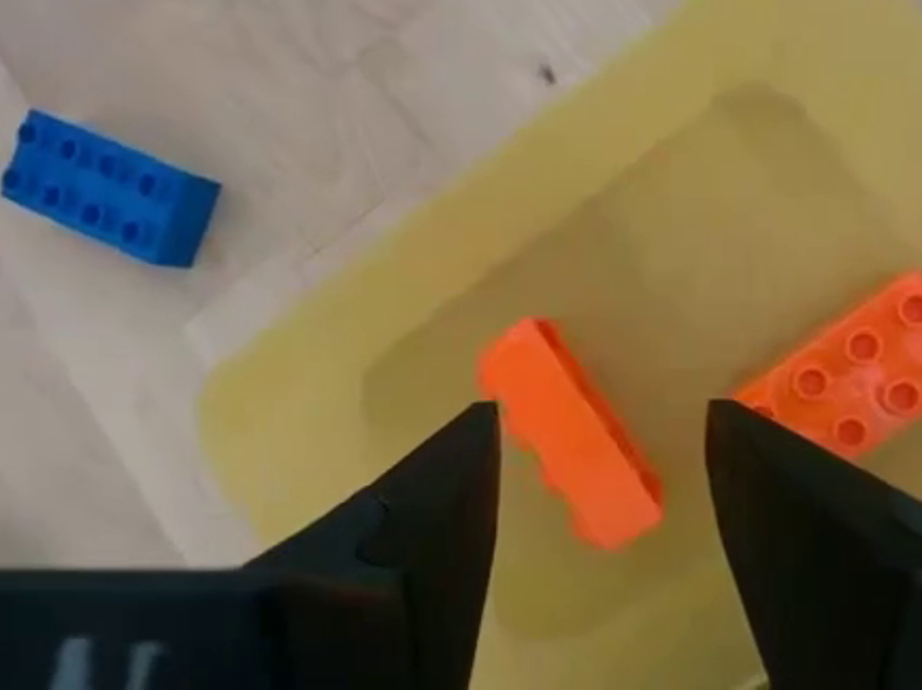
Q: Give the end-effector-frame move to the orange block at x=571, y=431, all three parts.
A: left 0.1 cm, down 3.8 cm, forward 6.4 cm
